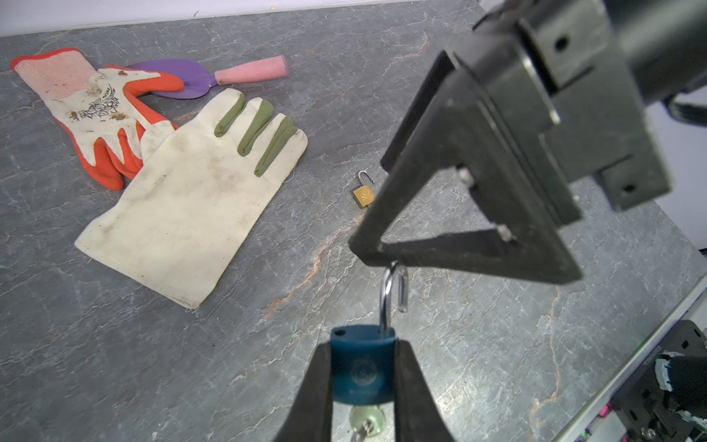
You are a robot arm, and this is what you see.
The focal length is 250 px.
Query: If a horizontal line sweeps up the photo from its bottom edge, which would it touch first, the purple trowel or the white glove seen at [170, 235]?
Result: the white glove
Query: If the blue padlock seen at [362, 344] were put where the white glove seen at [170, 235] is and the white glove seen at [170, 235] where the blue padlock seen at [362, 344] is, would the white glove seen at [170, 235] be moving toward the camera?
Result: yes
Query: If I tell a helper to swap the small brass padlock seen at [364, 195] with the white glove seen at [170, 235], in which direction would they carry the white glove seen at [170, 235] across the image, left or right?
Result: right
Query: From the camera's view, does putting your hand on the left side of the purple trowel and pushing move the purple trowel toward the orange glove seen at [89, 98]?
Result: no
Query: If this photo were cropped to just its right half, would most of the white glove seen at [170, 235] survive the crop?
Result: no
